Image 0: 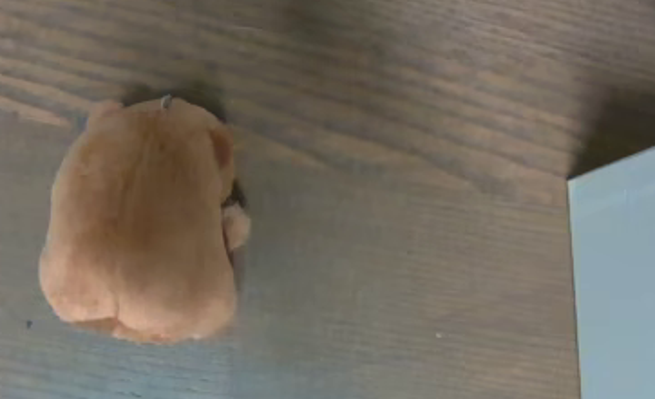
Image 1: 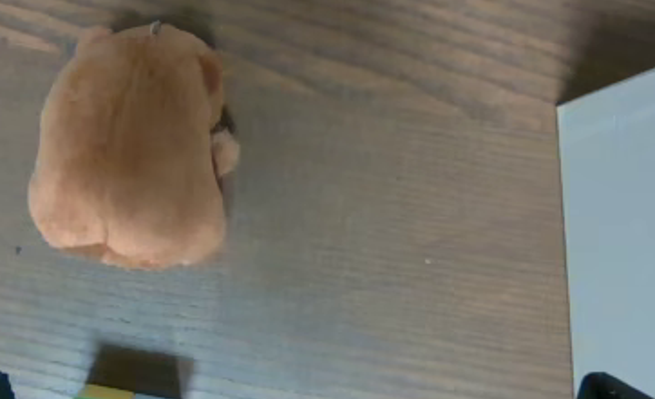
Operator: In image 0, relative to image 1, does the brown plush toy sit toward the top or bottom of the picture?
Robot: Bottom.
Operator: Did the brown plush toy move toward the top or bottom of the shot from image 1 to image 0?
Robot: Bottom.
